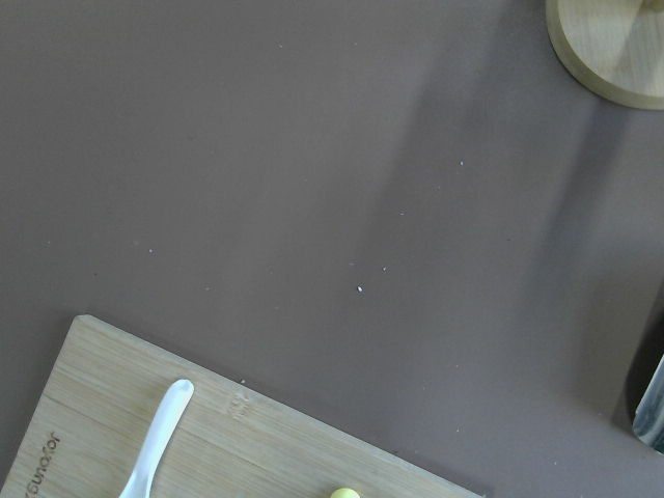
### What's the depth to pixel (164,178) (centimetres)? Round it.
38 centimetres.

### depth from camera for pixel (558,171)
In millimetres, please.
343 millimetres.

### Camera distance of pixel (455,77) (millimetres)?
359 millimetres.

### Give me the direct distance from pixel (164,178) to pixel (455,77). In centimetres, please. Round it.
24 centimetres.

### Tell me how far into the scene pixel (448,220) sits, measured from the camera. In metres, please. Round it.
0.35 metres.

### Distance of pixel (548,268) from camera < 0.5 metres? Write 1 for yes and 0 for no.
1

